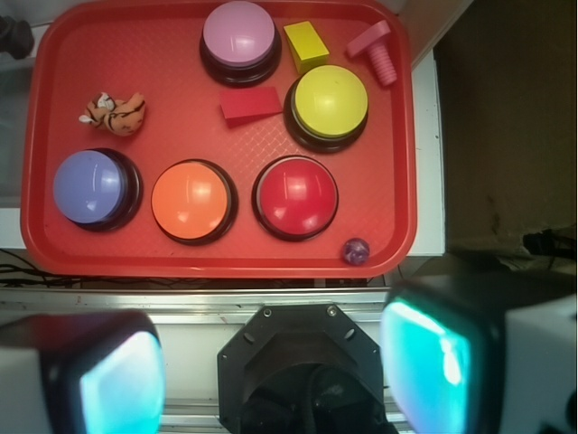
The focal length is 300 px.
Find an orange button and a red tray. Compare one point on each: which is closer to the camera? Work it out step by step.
Orange button: at (191, 199), depth ~ 26.8 cm
Red tray: at (54, 81), depth ~ 30.2 cm
Compare the depths: 26.8 < 30.2
Closer: orange button
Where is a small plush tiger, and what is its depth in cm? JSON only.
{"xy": [114, 113], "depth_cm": 27.6}
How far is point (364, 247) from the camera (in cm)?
28.7
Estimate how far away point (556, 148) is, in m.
0.20
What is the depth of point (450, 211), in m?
0.31
